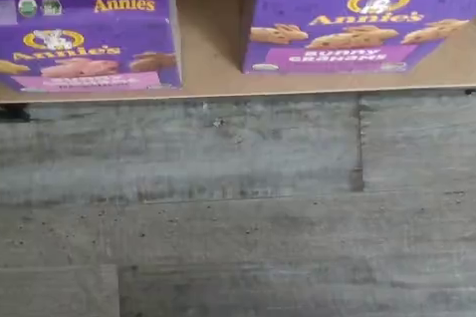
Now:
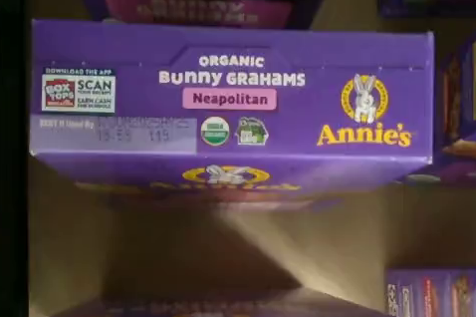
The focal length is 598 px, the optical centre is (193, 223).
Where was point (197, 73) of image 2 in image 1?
out of view
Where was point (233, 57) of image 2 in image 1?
out of view
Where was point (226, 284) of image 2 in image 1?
hidden
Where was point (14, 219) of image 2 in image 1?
out of view
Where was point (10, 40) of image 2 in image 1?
out of view
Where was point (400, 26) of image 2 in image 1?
out of view
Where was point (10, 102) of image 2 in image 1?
out of view
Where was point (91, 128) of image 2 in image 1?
out of view
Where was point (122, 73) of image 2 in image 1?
out of view
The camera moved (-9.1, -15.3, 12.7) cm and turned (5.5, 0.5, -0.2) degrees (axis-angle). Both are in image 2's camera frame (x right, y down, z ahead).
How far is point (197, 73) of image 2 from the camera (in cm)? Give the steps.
Match in image 1: out of view, so can't triangulate
Depth ≈ 20.2 cm
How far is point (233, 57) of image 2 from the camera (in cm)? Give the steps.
Match in image 1: out of view, so can't triangulate
Depth ≈ 20.2 cm
